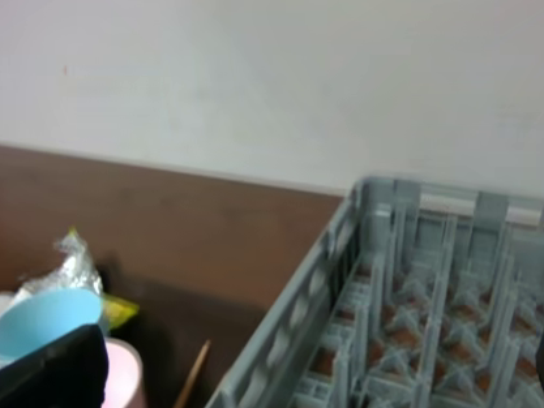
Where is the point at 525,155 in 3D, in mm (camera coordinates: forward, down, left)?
(523, -64, -334)

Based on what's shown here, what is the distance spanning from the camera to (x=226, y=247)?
0.56 metres

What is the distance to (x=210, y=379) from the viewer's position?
14.66 inches

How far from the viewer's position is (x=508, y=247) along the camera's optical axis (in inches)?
17.32

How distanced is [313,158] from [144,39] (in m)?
0.33

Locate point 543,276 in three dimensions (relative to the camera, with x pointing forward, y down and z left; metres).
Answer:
(0.431, 0.080, -0.298)

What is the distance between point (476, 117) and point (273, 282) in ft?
1.11

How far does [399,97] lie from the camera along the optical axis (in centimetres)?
56.2

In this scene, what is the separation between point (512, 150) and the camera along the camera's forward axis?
527 mm

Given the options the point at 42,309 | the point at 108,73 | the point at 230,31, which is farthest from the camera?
the point at 108,73

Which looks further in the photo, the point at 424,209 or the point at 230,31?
the point at 230,31

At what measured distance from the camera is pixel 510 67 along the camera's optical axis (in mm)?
488

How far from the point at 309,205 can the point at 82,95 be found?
473mm

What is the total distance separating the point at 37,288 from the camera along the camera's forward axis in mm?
463

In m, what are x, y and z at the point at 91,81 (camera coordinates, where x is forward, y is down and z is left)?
(0.784, -0.216, 0.312)

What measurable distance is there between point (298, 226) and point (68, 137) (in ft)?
1.76

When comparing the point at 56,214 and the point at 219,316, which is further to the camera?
the point at 56,214

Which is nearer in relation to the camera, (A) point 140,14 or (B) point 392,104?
(B) point 392,104

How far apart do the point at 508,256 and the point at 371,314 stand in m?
0.18

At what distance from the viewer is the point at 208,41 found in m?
0.65

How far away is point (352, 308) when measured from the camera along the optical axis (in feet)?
1.39

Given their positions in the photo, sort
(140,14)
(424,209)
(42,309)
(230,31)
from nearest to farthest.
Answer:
(42,309), (424,209), (230,31), (140,14)

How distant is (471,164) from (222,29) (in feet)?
1.34
